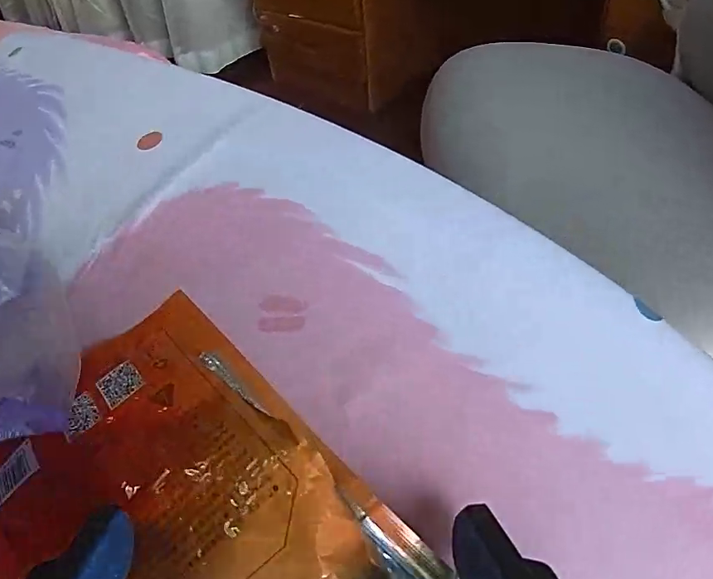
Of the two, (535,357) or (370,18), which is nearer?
(535,357)

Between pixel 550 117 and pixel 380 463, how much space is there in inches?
19.72

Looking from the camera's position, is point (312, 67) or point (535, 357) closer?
point (535, 357)

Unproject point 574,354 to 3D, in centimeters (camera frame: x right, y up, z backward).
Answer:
(7.8, -2.1, -16.9)

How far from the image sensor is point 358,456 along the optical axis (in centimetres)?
15.1

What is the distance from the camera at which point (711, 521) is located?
0.131 meters

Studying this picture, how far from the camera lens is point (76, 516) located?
4.65 inches

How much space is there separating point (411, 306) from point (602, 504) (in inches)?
3.75

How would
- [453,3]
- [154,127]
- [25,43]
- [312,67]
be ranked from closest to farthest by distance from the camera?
[154,127], [25,43], [453,3], [312,67]

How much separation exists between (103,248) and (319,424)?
12.8cm

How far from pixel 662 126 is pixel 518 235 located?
0.513 meters

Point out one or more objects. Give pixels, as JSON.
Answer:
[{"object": "orange foil pouch", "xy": [225, 553]}]

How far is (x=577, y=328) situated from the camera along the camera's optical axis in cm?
17.5

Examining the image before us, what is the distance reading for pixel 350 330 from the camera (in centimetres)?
17.7

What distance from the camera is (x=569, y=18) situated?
0.872 metres

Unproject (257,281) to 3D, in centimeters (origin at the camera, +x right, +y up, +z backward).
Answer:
(-3.7, 0.3, -19.1)

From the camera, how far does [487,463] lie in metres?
0.148

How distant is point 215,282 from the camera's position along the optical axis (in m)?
0.191
